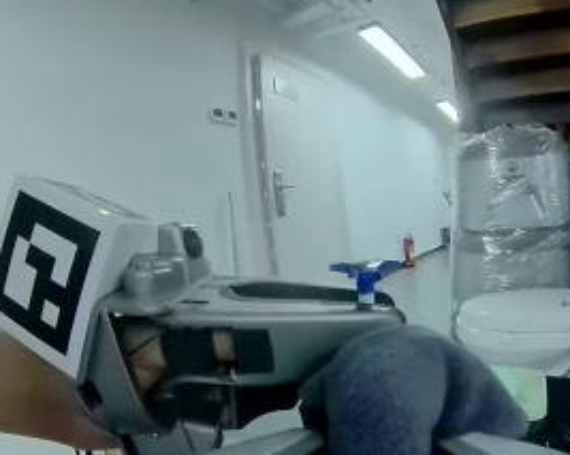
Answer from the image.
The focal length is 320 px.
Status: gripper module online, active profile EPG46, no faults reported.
Question: From where this photo was taken, how far away is pixel (312, 92)? I need it in m. Tell me briefly.
Answer: Around 2.75 m.

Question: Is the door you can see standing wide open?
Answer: No, it's closed.

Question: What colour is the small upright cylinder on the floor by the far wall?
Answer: Red.

Question: Let me know the depth of pixel (289, 54). I need it in m. Answer in a sentence.
Answer: It's about 2.57 m away.

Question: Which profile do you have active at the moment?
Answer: My active profile is EPG46.

Question: What's the distance from my viewpoint to the blue pump at (368, 283)? I need it in m. Answer in a sentence.
Answer: Its depth is about 0.15 m.

Question: Going by depth from the camera, is pixel (349, 60) the nearer one relative to pixel (244, 246)?
Answer: No

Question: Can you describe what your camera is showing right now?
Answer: I see an indoor space with a pale wall, a closed door and bright ceiling lights. In front of me are grey mechanical parts, a cube with a black-and-white marker, a blue-topped item and a rounded, dark grey fuzzy object. On the right there are plastic-wrapped items and a smooth white rounded surface.

